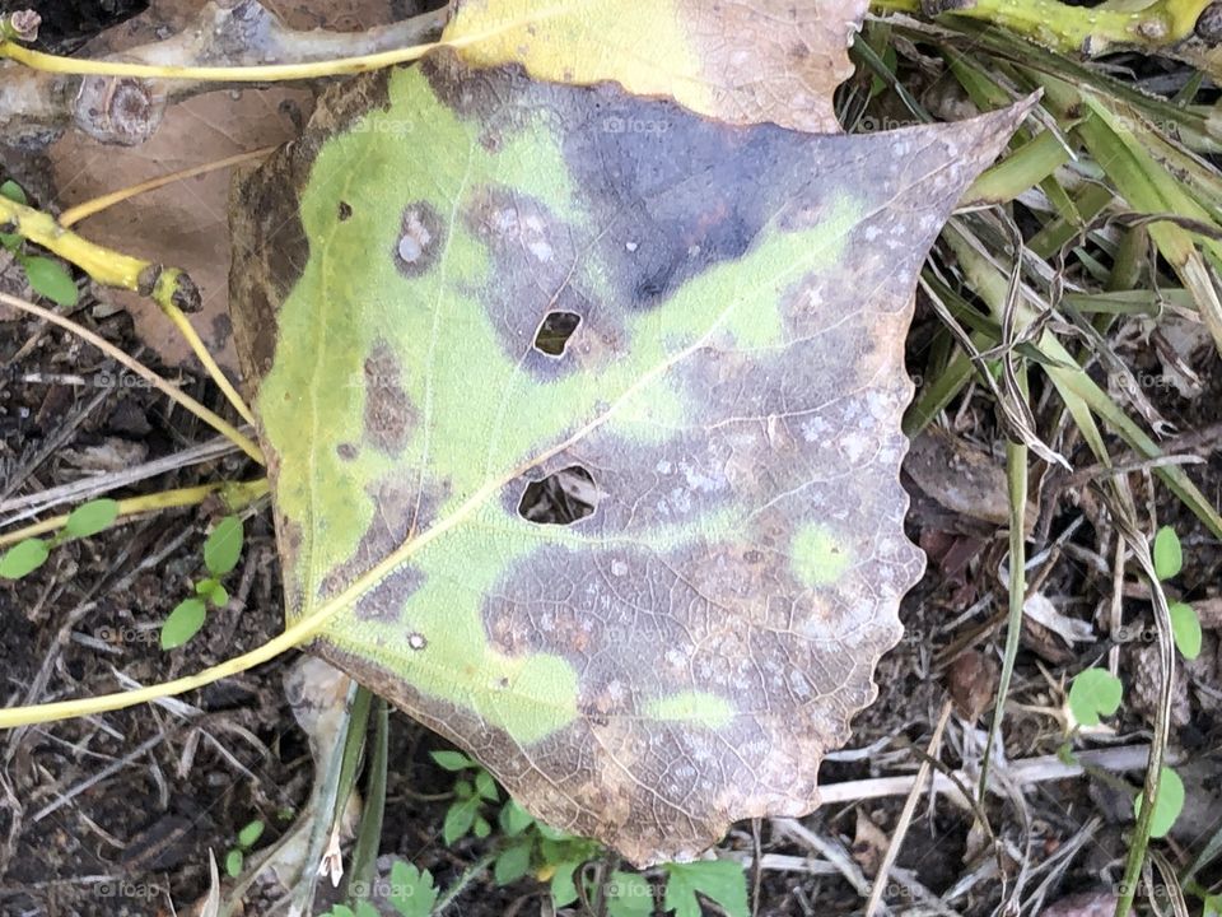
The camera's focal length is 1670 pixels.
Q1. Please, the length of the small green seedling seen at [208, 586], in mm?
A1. 13mm

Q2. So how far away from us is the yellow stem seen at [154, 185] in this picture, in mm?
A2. 146mm

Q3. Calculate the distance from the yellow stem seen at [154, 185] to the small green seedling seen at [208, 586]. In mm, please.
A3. 36mm

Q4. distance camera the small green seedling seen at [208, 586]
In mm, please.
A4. 151mm

